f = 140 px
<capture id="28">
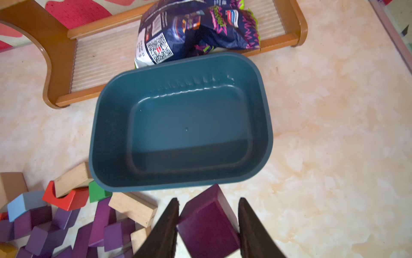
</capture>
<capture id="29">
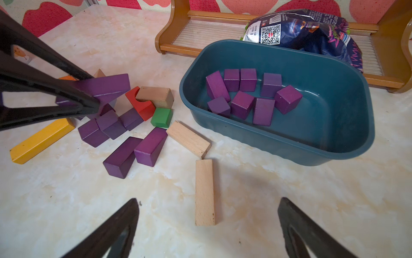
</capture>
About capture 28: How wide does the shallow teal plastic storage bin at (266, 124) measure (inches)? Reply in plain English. Measured across, the shallow teal plastic storage bin at (266, 124) comes to 7 in.
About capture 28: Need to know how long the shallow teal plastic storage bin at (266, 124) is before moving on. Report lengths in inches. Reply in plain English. Measured end to end, the shallow teal plastic storage bin at (266, 124) is approximately 10 in.
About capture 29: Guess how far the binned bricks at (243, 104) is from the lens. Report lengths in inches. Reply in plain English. Looking through the camera, the binned bricks at (243, 104) is about 9 in away.
